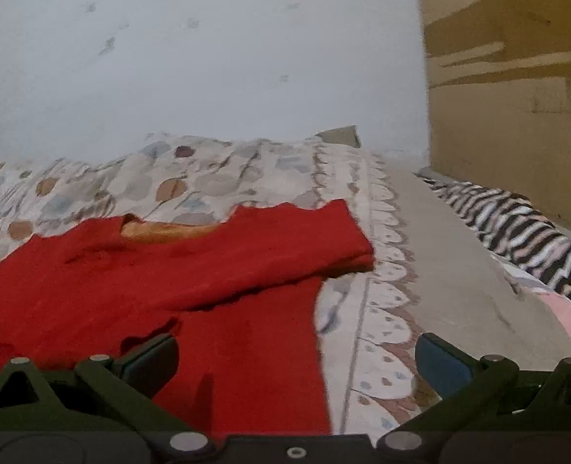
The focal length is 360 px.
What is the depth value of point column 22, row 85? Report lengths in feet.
About 5 feet

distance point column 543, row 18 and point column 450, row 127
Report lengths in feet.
About 2 feet

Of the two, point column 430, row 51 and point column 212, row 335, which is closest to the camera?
Point column 212, row 335

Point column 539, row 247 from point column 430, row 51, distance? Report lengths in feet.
About 4 feet

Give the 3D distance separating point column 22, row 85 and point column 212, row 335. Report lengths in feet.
About 6 feet

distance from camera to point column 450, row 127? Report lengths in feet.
About 4 feet

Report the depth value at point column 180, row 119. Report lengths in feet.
About 5 feet

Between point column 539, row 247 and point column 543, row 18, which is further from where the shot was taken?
Point column 543, row 18

